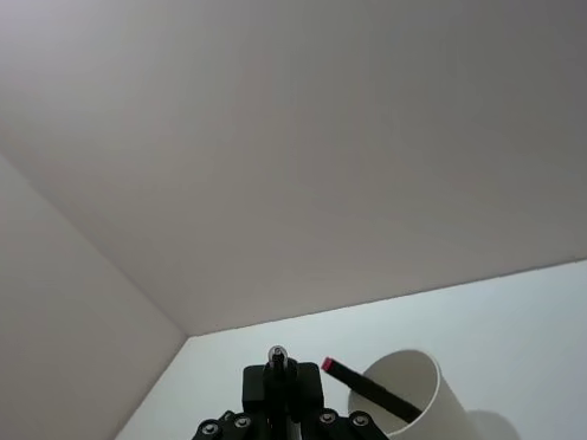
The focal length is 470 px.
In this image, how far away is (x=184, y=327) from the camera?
1047mm

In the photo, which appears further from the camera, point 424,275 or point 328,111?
point 424,275

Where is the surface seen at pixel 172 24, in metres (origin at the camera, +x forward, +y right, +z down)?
(0.546, -0.142, -0.229)

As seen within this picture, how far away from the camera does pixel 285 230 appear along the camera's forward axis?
690mm

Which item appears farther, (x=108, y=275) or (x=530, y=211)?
(x=108, y=275)

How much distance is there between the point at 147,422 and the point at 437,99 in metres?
0.765

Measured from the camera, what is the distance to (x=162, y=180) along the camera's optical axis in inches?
29.02

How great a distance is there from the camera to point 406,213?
0.580 metres

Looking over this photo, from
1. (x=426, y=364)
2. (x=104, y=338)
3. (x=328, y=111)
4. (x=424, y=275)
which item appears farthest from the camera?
(x=104, y=338)

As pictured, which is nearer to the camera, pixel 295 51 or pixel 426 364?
pixel 426 364

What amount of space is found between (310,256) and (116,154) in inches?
13.93

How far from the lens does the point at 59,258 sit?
91.9 centimetres

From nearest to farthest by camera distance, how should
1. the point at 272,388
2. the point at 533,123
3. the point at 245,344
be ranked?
the point at 272,388, the point at 533,123, the point at 245,344

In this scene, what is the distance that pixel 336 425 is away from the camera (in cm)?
14.6

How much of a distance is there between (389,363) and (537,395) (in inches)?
5.74

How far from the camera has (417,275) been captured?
63.8 centimetres

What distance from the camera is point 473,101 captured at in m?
0.461

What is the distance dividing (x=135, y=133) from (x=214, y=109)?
0.166m

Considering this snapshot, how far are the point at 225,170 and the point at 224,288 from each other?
0.286m

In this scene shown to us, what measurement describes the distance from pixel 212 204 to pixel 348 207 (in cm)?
22.7

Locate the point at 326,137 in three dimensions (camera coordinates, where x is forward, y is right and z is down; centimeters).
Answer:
(55.8, 3.8, -9.7)

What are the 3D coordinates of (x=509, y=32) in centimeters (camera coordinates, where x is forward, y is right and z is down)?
(41.1, 18.4, -16.0)

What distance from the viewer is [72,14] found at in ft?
1.974
